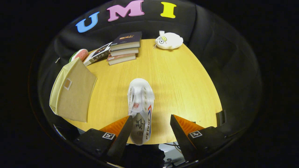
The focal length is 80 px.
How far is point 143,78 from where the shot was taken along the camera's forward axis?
1.079 feet

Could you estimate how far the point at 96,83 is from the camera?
0.322 metres

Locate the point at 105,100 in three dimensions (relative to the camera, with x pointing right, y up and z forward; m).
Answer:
(-0.193, -0.065, 0.272)

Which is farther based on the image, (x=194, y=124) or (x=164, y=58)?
(x=164, y=58)

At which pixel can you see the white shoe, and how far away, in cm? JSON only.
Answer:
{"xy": [141, 109], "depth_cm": 18.7}

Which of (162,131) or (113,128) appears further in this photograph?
(162,131)

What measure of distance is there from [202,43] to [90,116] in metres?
1.180

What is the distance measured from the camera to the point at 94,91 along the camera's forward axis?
0.296 meters

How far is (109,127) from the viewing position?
8.9cm

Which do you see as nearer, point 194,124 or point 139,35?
point 194,124

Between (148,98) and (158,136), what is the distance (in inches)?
6.02

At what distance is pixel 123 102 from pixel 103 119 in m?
0.116

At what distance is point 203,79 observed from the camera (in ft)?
1.048

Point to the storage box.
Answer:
[72, 93]

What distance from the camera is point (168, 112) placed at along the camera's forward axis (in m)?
0.246

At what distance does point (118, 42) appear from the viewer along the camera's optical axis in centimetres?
31.7

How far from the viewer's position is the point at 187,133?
2.85 inches

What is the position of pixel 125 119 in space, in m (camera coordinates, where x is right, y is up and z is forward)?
(-0.050, -0.070, 0.129)

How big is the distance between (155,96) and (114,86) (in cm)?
18.3
